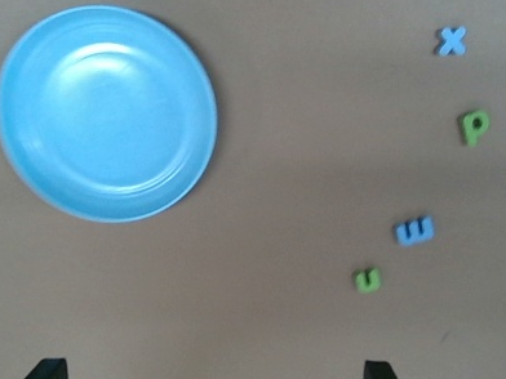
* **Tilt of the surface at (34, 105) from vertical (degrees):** 76
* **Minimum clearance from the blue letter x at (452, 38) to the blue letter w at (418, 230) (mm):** 162
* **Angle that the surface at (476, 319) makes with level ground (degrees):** 0
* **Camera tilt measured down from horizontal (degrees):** 72
